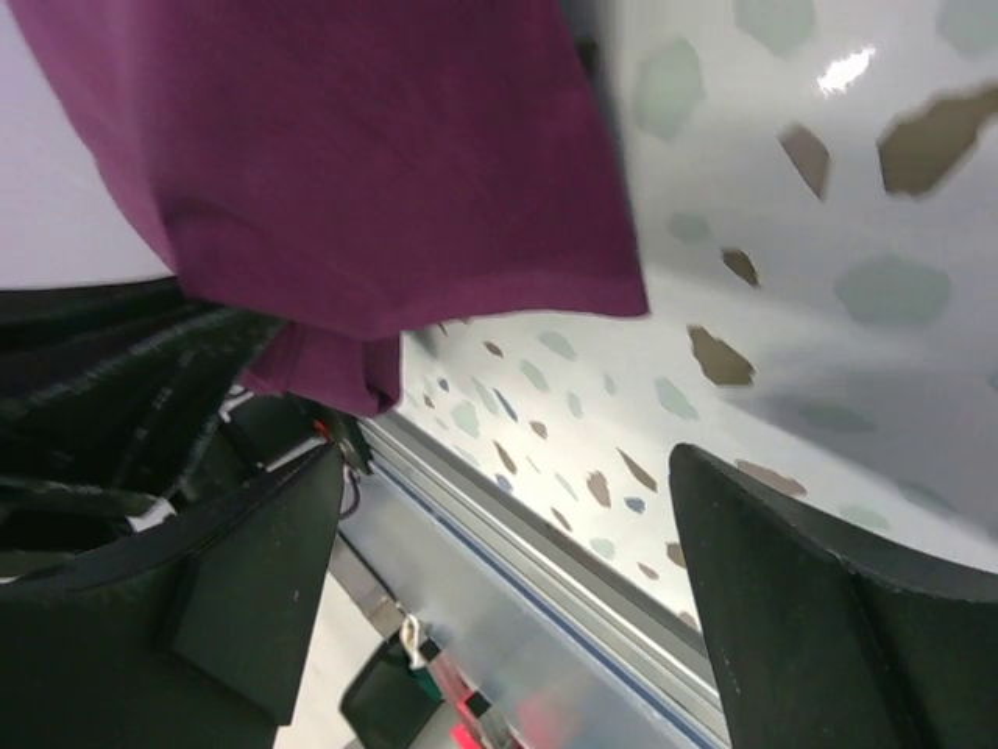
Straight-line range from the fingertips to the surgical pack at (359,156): 8.5 cm.
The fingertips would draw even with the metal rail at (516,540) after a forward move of 7.4 cm.
